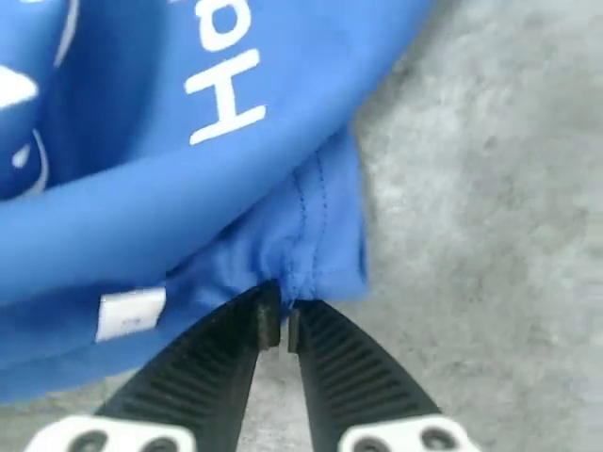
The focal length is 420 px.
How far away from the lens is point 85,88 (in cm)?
10.3

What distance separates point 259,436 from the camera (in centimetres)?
13.7

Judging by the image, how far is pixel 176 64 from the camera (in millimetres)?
103

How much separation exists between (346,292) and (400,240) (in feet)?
0.071

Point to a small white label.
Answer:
(133, 312)

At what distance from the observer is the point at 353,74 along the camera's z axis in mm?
98

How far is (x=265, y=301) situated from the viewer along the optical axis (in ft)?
0.367

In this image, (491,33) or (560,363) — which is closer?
(491,33)

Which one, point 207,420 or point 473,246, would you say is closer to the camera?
point 207,420

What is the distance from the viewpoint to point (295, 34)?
102 mm

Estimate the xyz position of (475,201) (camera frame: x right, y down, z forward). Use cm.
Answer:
(4.6, -0.7, 11.9)

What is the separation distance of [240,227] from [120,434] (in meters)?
0.055

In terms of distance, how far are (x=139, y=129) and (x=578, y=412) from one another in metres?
0.163

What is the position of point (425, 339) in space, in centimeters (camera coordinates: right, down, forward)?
(3.5, 3.5, 13.1)

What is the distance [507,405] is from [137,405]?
0.117m

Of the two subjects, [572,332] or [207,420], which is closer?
[207,420]

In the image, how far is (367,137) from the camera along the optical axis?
0.112m

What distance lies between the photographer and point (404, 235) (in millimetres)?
121
